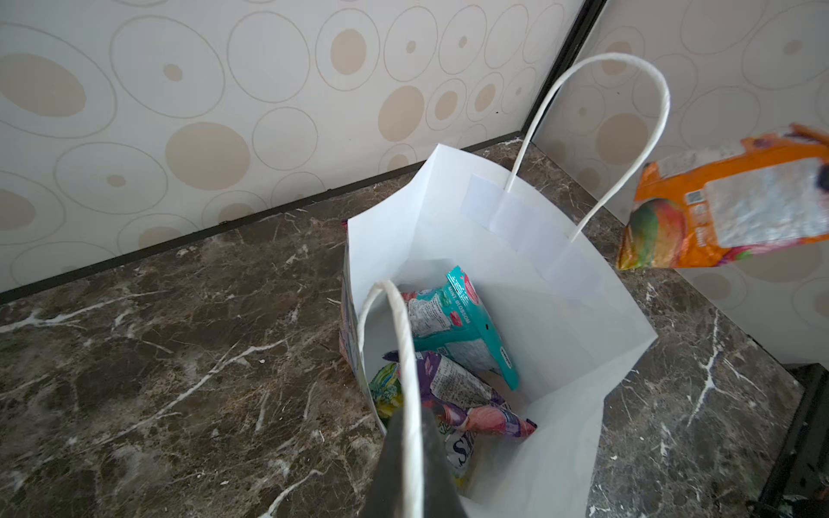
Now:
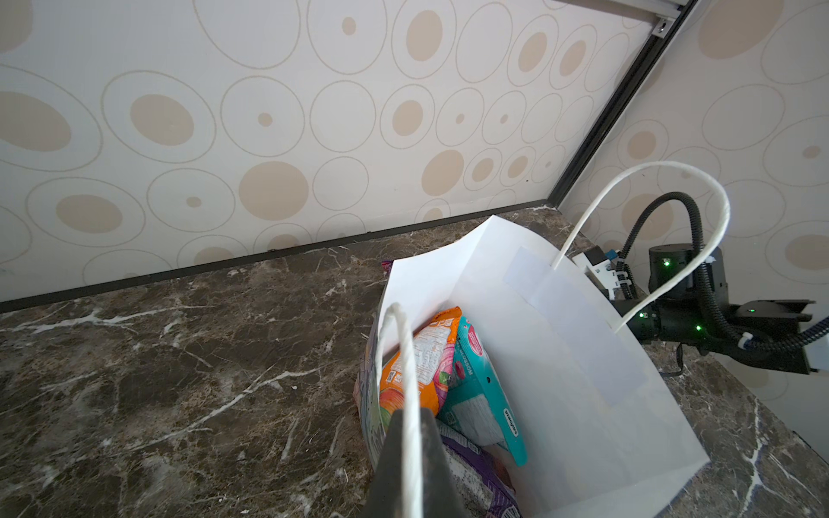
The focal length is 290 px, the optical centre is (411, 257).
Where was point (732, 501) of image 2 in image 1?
[685, 405]
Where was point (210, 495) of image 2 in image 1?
[187, 473]
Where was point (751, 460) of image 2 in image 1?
[707, 366]
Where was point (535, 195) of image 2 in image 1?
[507, 128]
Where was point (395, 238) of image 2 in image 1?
[357, 193]
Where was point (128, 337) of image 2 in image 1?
[77, 334]
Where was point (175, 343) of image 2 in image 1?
[129, 334]
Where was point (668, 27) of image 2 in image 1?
out of view
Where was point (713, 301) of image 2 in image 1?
moved
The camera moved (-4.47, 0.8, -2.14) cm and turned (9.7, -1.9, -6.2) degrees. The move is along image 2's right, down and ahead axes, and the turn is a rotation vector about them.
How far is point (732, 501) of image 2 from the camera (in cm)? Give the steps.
Same point in image 1: (685, 405)
Lens distortion: small, but non-square pixels can throw off triangulation
Depth: about 40.7 cm
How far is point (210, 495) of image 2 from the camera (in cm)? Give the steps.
Same point in image 1: (187, 473)
Lens distortion: small, but non-square pixels can throw off triangulation
Depth: about 29.9 cm
